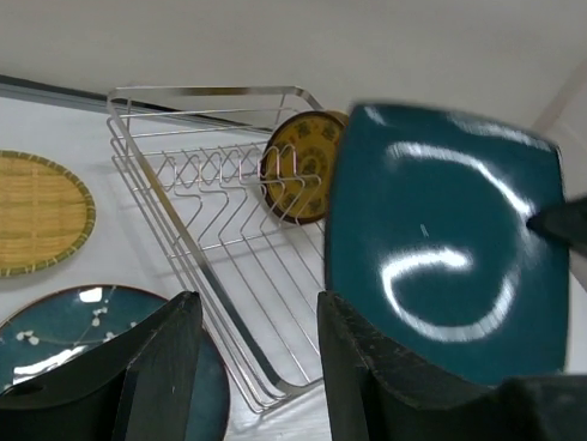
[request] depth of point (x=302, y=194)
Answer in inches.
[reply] 25.1 in.
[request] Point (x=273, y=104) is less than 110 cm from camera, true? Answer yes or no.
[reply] Yes.
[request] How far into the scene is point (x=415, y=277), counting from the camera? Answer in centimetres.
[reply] 30.4 cm.
